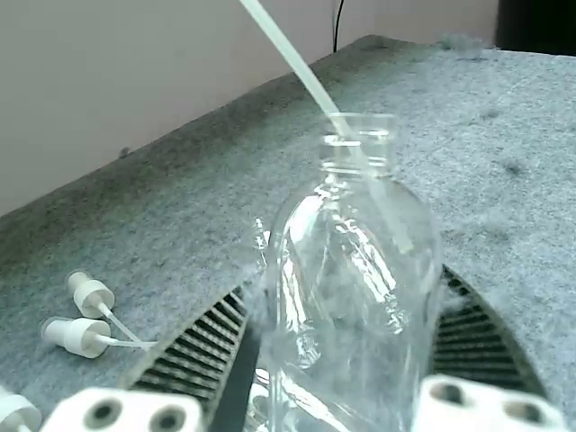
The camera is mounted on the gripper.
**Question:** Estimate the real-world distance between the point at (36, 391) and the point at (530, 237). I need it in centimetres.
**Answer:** About 33.7 cm

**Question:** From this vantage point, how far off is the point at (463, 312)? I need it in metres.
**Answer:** About 0.099 m

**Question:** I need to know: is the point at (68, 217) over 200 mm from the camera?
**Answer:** Yes

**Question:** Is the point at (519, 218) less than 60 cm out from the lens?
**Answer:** Yes

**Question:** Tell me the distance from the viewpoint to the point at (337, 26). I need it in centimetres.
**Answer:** About 66.7 cm

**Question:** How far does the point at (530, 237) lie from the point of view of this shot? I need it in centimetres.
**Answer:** About 28.5 cm

